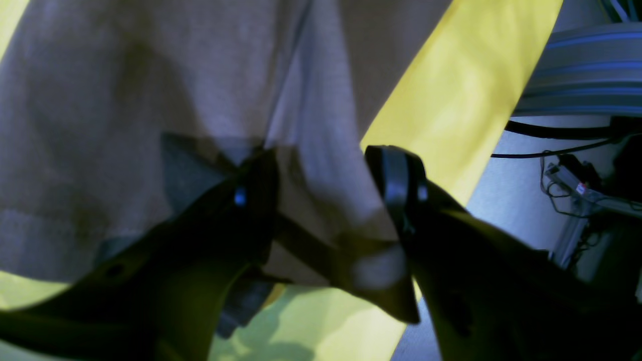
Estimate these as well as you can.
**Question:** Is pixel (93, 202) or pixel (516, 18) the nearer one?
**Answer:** pixel (93, 202)

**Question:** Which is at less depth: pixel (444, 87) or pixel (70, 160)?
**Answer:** pixel (70, 160)

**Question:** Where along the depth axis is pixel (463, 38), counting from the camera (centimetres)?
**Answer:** 14.2 cm

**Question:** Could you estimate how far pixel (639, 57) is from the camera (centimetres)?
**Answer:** 20.4 cm

